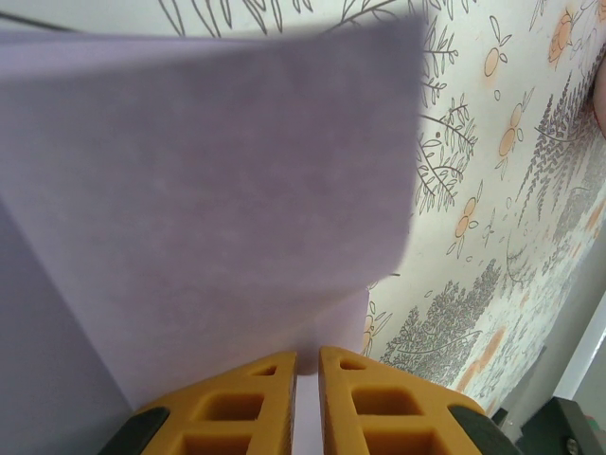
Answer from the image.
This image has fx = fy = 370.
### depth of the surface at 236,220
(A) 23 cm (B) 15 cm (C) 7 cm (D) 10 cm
(C)

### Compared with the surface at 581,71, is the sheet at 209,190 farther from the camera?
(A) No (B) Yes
(A)

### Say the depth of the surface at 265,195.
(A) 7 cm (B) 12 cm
(A)

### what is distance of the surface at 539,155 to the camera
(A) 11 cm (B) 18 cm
(B)

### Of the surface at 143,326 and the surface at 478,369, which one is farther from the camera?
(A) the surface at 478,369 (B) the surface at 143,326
(A)

